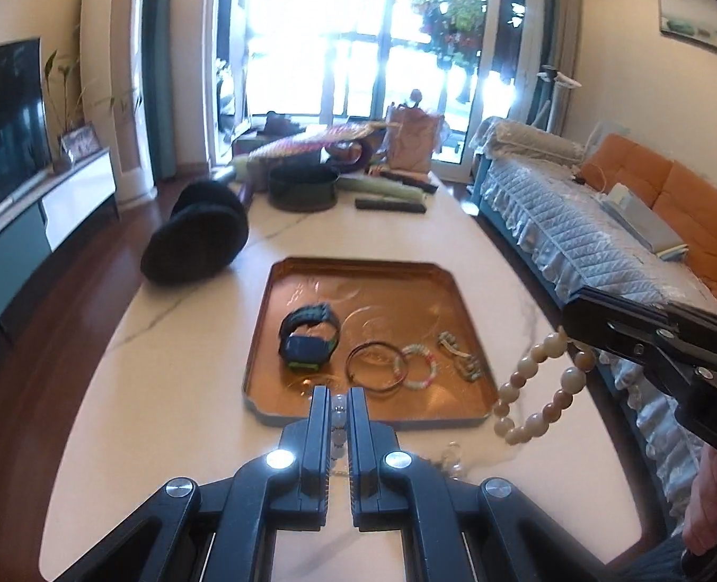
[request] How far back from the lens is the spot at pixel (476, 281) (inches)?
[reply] 19.5 inches
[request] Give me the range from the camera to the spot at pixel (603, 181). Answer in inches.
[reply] 48.7 inches
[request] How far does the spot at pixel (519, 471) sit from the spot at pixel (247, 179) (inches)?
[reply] 27.7 inches
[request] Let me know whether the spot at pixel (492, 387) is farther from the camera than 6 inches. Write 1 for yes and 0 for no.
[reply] 1
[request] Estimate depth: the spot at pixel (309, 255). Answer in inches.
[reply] 19.5 inches
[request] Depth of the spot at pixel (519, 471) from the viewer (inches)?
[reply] 9.9 inches
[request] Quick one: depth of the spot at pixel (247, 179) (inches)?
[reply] 25.8 inches
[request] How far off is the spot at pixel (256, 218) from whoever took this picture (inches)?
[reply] 22.7 inches
